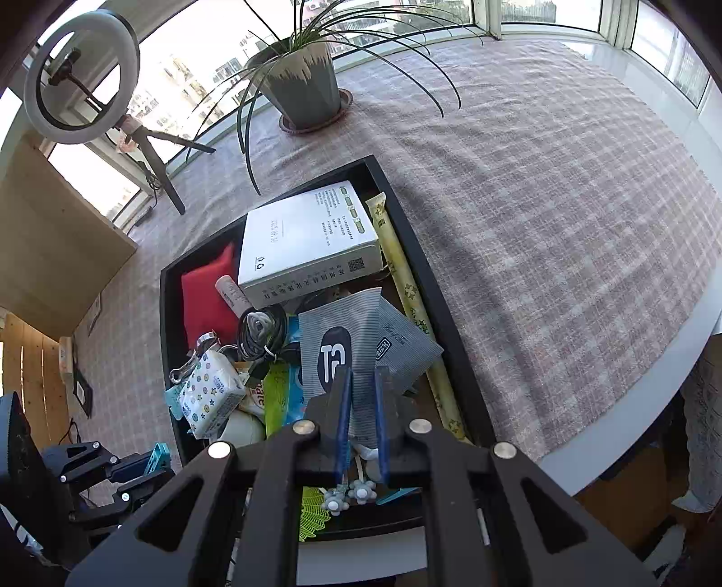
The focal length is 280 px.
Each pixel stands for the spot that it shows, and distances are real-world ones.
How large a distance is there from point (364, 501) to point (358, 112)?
17.83 inches

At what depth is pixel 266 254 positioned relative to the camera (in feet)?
0.67

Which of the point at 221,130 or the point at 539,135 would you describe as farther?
the point at 221,130

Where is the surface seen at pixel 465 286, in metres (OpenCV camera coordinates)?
(0.090, -0.012, 0.230)

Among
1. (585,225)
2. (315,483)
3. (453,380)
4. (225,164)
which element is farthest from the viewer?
(225,164)

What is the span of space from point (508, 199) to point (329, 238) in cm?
18.9

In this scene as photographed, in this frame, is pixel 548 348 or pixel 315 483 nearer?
pixel 315 483

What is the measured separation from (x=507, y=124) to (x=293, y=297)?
33.8cm

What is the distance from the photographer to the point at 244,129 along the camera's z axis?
15.75 inches

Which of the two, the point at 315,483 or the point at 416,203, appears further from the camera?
the point at 416,203

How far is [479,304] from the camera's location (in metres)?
0.22

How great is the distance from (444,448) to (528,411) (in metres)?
0.17

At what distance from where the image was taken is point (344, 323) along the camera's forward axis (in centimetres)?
13.5

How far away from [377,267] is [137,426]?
0.41 m

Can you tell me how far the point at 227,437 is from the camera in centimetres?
19.1

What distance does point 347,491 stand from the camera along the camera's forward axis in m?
0.17

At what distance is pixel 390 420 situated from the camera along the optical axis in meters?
0.08

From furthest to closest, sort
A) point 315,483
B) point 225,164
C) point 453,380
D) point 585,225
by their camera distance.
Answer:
1. point 225,164
2. point 585,225
3. point 453,380
4. point 315,483

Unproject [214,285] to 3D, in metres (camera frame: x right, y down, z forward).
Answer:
(-0.146, -0.016, 0.247)

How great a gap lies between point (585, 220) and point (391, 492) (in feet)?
1.06

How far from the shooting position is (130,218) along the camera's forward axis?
0.43m

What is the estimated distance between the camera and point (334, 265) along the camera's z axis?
0.20 meters

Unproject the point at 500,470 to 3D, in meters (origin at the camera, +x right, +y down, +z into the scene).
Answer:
(0.036, 0.044, 0.056)
